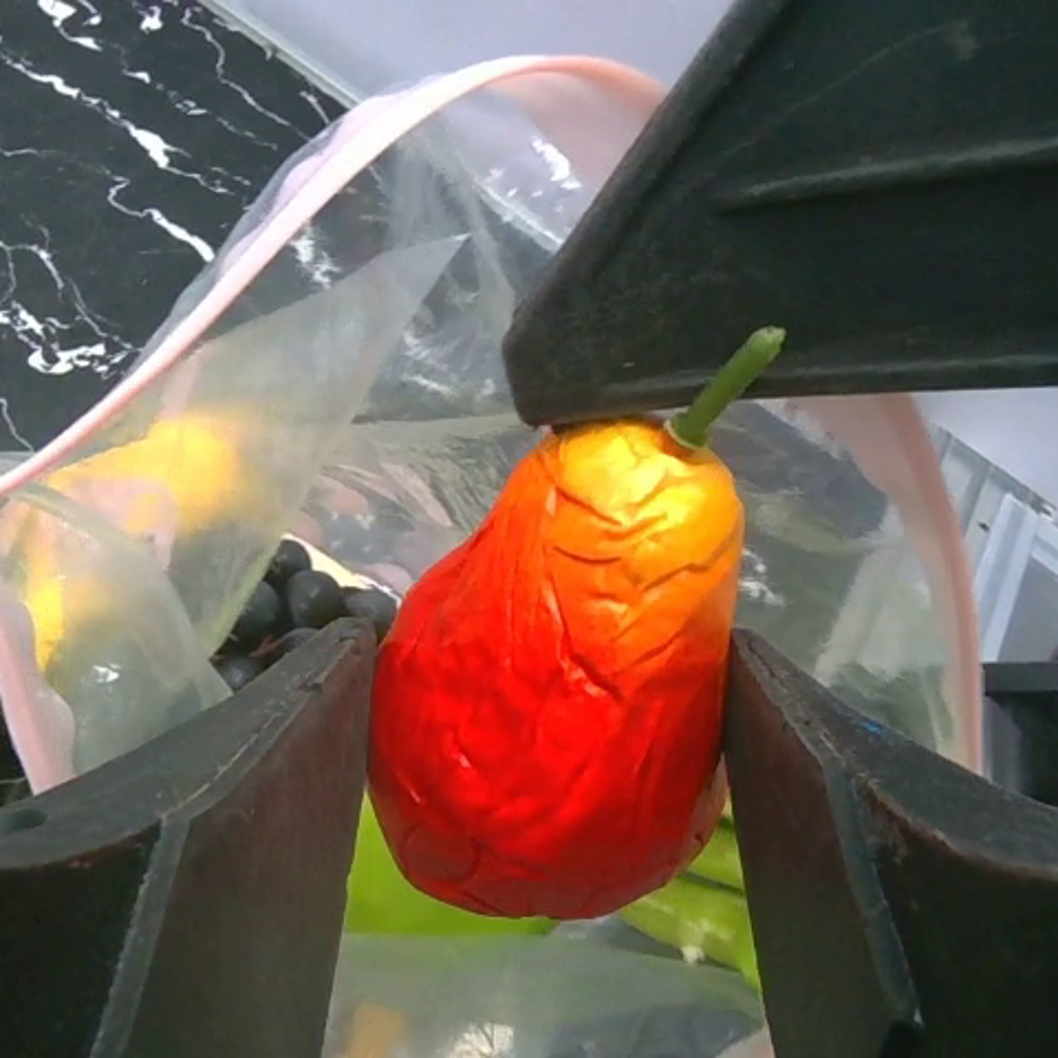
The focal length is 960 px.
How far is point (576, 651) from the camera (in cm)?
12.1
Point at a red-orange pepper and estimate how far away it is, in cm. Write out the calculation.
Pixel: (569, 552)
Endpoints: (528, 916), (588, 426)
Span in the image = sqrt((588 - 528)^2 + (916 - 426)^2) = 494 px
Actual span ≈ 6.7 cm
Distance from the camera = focal length * actual span / span in the image = 960 * 6.7 / 494 = 13.0 cm
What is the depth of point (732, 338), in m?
0.116
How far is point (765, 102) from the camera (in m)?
0.103
